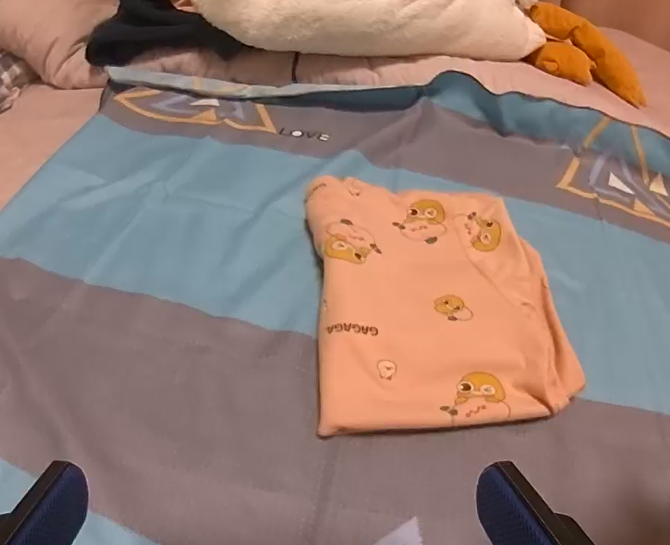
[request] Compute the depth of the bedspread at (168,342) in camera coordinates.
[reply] roughly 300 mm
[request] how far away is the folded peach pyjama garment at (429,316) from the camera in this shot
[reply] roughly 304 mm
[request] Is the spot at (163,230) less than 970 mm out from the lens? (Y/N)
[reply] Y
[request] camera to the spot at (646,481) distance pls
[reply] roughly 243 mm
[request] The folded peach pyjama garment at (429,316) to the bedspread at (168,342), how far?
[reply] roughly 177 mm
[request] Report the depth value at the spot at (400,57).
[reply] roughly 603 mm
